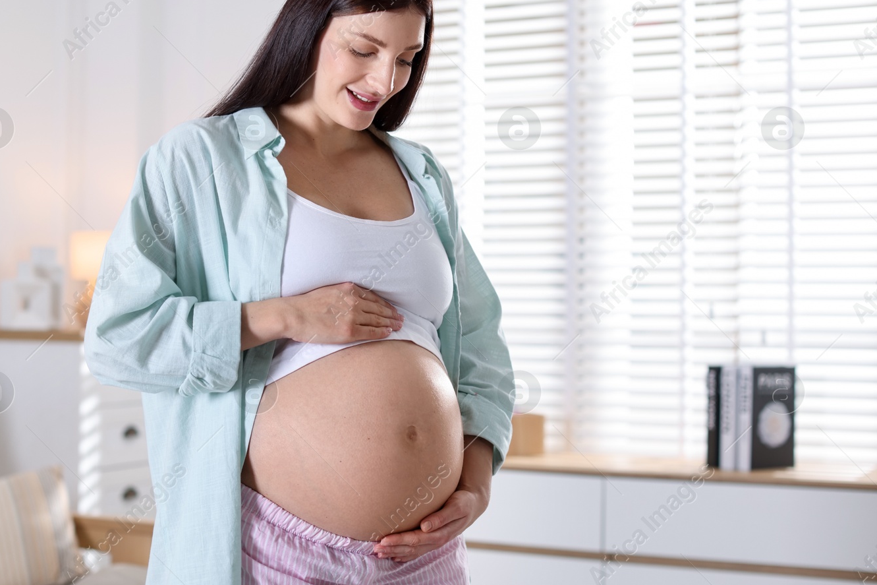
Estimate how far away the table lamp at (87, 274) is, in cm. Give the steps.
Endpoints: (98, 230), (72, 325)
True size ≈ 31.6 cm
Size in pixels = √((98 - 72)² + (325 - 230)²) = 98 px
Focal length ≈ 830 px
Depth = focal length · true size / size in pixels = 830 · 31.6 / 98 = 267.6 cm
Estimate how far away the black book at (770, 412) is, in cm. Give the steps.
Endpoints: (773, 367), (772, 468)
True size ≈ 25.0 cm
Size in pixels = √((773 - 772)² + (468 - 367)²) = 101 px
Depth = focal length · true size / size in pixels = 830 · 25.0 / 101 = 205.4 cm
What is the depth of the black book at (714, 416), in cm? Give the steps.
Endpoints: (714, 366), (712, 466)
True size ≈ 25.1 cm
Size in pixels = √((714 - 712)² + (466 - 366)²) = 100 px
Depth = focal length · true size / size in pixels = 830 · 25.1 / 100 = 208.3 cm
